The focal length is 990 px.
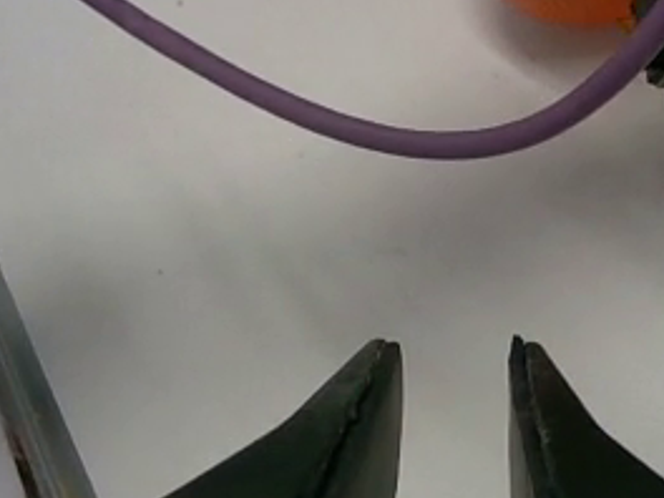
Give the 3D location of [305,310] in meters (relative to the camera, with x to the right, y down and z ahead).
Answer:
(-0.012, 0.031, 0.509)

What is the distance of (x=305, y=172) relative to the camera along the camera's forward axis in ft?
1.809

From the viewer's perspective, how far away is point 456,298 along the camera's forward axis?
1.486ft

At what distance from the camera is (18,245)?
0.698 meters

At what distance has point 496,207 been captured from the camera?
1.506ft

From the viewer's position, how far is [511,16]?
1.650 ft

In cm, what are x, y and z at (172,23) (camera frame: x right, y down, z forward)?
(-10.5, -15.2, 69.2)

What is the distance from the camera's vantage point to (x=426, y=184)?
0.492 meters

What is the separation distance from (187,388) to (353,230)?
0.124 m

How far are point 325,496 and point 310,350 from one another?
1.304 ft

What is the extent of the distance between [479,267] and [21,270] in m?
0.354

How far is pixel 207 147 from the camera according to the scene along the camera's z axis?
24.16 inches

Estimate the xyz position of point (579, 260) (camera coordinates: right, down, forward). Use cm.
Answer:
(10.8, 0.5, 42.0)

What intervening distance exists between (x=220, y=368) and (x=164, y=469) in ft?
0.190

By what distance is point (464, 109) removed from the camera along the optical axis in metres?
0.498

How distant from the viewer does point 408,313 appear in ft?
1.533
